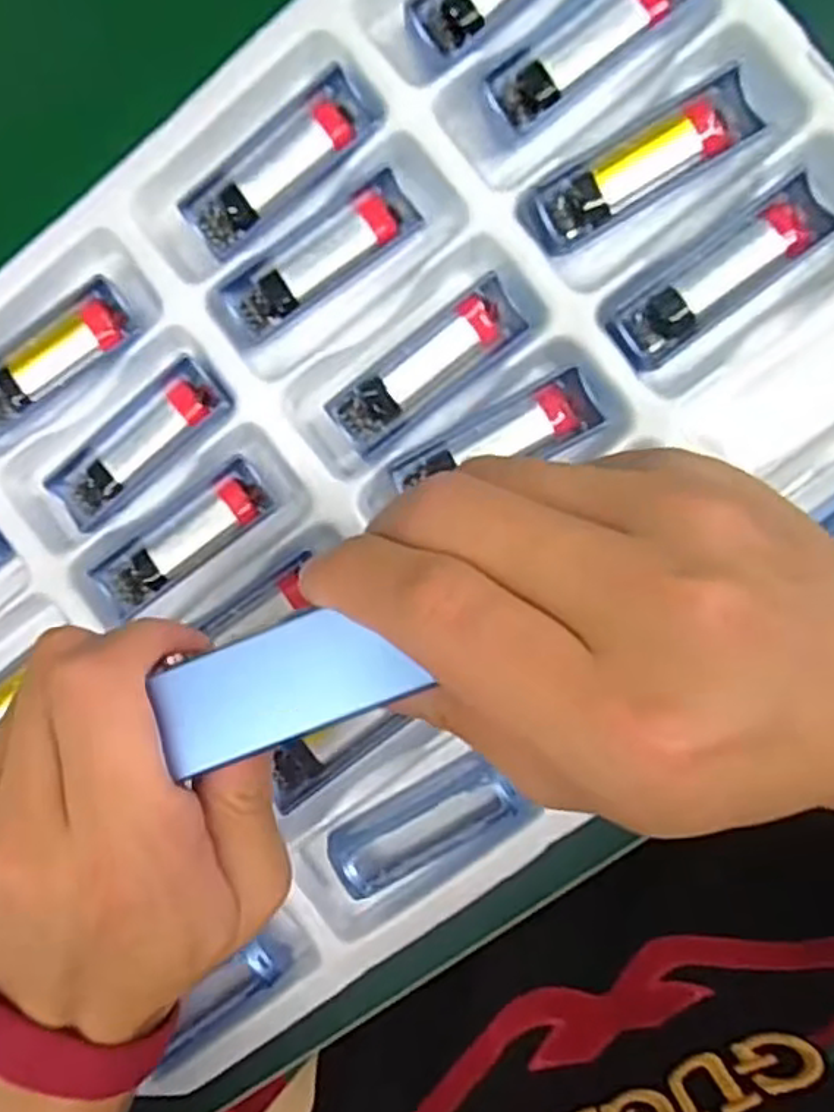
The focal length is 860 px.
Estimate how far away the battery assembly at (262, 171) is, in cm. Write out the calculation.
Edges: (200, 233), (350, 106)
Actual size ≈ 7.7 cm
Size in pixels = √((350 − 200)² + (233 − 106)²) = 197 px
Distance from the camera = focal length × actual size ÷ size in pixels = 860 × 7.7 ÷ 197 = 33.6 cm
